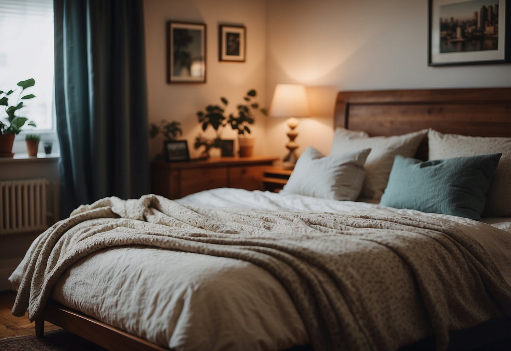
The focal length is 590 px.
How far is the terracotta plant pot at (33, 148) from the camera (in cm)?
397.9
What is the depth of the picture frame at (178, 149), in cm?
443.8
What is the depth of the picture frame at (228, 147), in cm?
479.3
